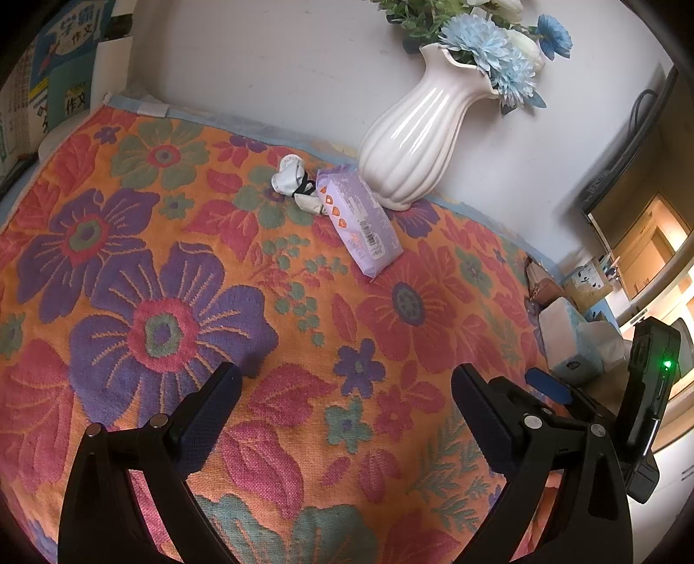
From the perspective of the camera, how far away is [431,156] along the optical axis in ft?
0.687

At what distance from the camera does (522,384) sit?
205 millimetres

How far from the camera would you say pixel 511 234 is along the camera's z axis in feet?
1.455

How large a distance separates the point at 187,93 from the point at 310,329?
33.6 cm

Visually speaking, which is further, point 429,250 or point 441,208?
point 441,208

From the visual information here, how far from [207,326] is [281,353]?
0.040 meters

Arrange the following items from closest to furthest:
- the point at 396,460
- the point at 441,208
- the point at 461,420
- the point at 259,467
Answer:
the point at 259,467, the point at 396,460, the point at 461,420, the point at 441,208

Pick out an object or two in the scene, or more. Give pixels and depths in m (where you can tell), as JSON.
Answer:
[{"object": "black band", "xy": [310, 187]}, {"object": "floral orange woven cloth", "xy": [304, 330], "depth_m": 0.146}, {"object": "ribbed white ceramic vase", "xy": [408, 143], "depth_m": 0.204}]

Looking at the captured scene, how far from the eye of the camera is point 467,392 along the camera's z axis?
9.1 centimetres

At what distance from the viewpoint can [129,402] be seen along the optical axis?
0.082 meters

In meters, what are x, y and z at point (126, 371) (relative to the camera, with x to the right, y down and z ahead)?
(-0.101, 0.038, 0.088)

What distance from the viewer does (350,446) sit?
0.387 ft

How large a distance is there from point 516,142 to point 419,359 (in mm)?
389

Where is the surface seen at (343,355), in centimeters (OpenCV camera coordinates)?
(0.0, 3.7, 14.8)

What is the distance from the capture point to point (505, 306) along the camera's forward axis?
26.8cm

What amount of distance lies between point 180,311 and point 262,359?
5.0 cm

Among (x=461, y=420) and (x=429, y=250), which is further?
(x=429, y=250)

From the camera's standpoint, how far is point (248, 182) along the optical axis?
19.4 cm
